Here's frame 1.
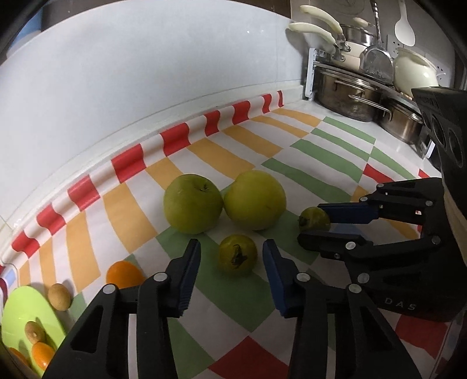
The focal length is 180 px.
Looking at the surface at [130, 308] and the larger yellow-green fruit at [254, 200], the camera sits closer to the surface at [130, 308].
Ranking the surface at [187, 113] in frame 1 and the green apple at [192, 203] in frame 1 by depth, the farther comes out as the surface at [187, 113] in frame 1.
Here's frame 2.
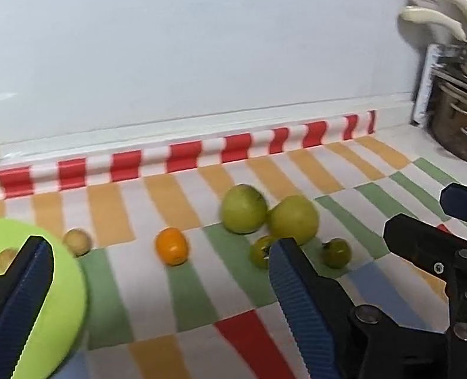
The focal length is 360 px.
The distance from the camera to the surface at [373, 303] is 12.3 inches.
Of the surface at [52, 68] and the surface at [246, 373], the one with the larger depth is the surface at [52, 68].
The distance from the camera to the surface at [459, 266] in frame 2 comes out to 4.7 inches.
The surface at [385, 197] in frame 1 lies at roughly 4.2 inches from the camera.
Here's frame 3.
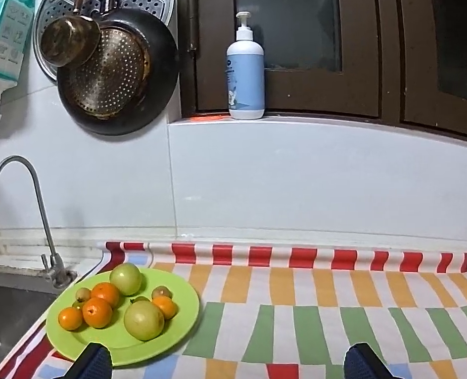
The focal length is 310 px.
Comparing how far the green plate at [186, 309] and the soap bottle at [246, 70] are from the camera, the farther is the soap bottle.
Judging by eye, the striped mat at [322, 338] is 13.5 inches from the camera.
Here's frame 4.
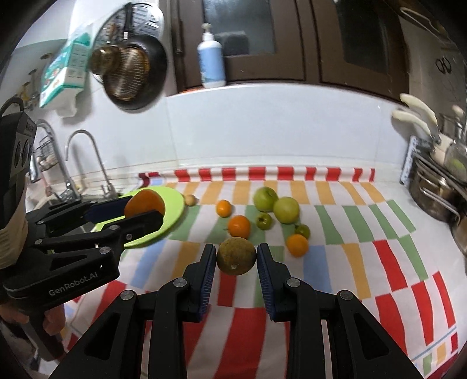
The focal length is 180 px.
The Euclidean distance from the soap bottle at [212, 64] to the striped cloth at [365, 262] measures 20.7 inches.
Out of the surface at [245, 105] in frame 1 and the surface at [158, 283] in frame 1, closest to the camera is the surface at [158, 283] in frame 1.
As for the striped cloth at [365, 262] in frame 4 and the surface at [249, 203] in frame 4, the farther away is the surface at [249, 203] in frame 4.
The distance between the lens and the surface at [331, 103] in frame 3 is 20.8 inches.
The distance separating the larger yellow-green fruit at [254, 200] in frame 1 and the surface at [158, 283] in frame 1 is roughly 3.4 inches.
